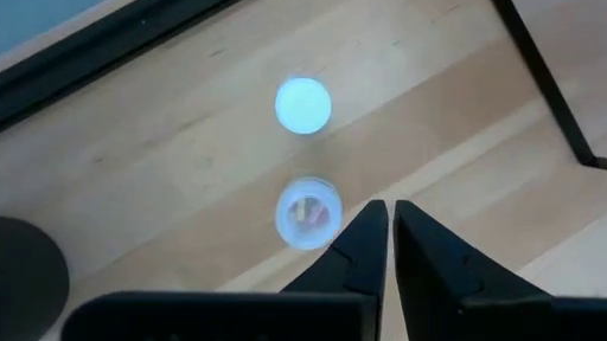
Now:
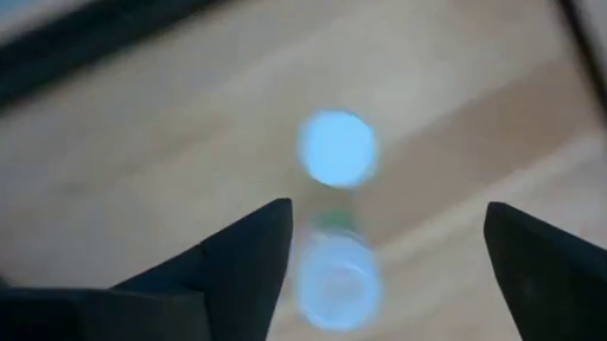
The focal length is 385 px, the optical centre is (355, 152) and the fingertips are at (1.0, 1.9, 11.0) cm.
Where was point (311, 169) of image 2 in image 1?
[286, 123]
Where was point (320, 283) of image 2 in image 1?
[296, 213]
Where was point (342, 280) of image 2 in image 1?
[313, 209]
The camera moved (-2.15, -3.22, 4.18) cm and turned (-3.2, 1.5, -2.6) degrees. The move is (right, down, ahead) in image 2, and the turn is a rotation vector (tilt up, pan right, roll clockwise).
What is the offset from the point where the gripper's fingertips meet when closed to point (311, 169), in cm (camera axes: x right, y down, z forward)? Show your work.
In image 1: (286, 123)
Lens distortion: small
Without the rotation = (286, 123) rotated by (3.2, -1.5, 2.6) degrees = (277, 98)
Parallax in y = 98 − 169 = -71 px
Pixels from centre = 98 − 152 = -54 px
Depth = (focal length × move down − pixels from centre × move ahead) / parallax = (385 × (-3.22) − (-54) × 4.18) / (-71) = (-1239.7 − (-225.72)) / (-71) = -1013.98 / (-71) = 14.3 cm
Right of the camera = (x − centre x) × depth / focal length = (311 − 355) × 14.3 / 385 = -1.6 cm
Down from the camera = (y − centre y) × depth / focal length = (169 − 152) × 14.3 / 385 = 0.6 cm
From the fingertips = (right, down, depth) − fingertips = (-1.6, 0.6, 14.3) − (1.0, 1.9, 11.0) = (-2.6, -1.3, 3.3) cm
Is that point where the fingertips would close? no
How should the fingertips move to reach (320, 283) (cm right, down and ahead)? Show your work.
In image 1: (296, 213)
Lens distortion: small
Without the rotation = (296, 213) rotated by (3.2, -1.5, 2.6) degrees = (284, 188)
Parallax in y = 188 − 283 = -95 px
Pixels from centre = 188 − 152 = 36 px
Depth = (focal length × move down − pixels from centre × move ahead) / parallax = (385 × (-3.22) − 36 × 4.18) / (-95) = (-1239.7 − 150.48) / (-95) = -1390.18 / (-95) = 14.6 cm
Right of the camera = (x − centre x) × depth / focal length = (320 − 355) × 14.6 / 385 = -1.3 cm
Down from the camera = (y − centre y) × depth / focal length = (283 − 152) × 14.6 / 385 = 5.0 cm
From the fingertips = (right, down, depth) − fingertips = (-1.3, 5.0, 14.6) − (1.0, 1.9, 11.0) = (-2.3, 3.1, 3.6) cm
Is that point where the fingertips would close? no
